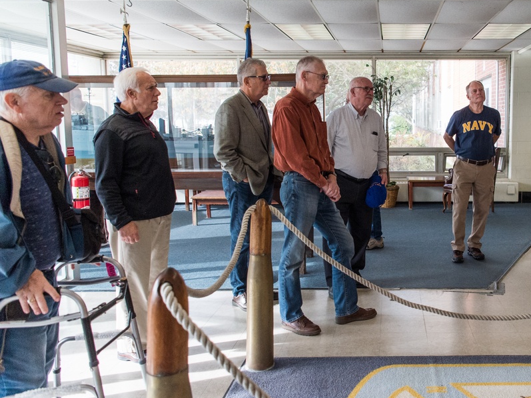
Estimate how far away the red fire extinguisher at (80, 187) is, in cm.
373.4
